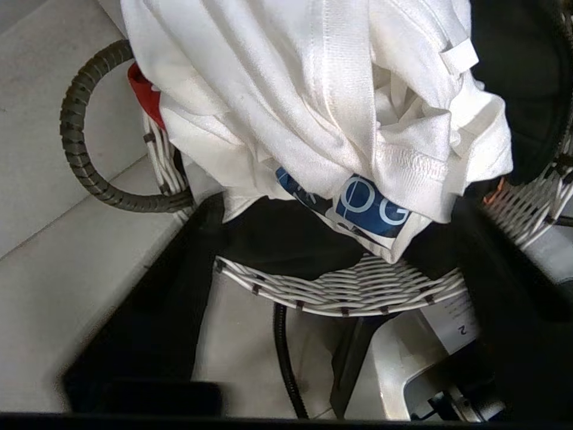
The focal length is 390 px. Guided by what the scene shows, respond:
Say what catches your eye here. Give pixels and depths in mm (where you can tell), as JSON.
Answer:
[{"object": "garment", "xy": [315, 101]}, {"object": "laundry basket", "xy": [351, 290], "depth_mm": 369}, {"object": "red cloth", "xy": [144, 95], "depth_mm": 270}]

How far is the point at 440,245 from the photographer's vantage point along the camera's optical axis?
0.352 metres

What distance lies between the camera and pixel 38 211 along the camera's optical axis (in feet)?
2.070

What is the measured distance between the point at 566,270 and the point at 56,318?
2.578 ft

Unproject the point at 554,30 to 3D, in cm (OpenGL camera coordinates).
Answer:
(22.1, 15.3, -30.7)

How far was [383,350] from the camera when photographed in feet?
1.536

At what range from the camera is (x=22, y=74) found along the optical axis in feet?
1.889

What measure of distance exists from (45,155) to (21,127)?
50 millimetres

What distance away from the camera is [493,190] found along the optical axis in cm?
36.5

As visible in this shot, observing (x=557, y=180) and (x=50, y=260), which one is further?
(x=50, y=260)

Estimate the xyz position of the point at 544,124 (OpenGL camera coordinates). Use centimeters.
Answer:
(22.7, 8.0, -32.8)

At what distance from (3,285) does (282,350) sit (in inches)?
18.85

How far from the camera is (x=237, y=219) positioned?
326mm

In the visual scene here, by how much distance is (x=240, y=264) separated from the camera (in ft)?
1.164

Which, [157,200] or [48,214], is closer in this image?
[157,200]

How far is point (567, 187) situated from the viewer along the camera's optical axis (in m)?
0.315

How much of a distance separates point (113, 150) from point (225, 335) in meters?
0.378

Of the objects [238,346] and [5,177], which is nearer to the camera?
[5,177]
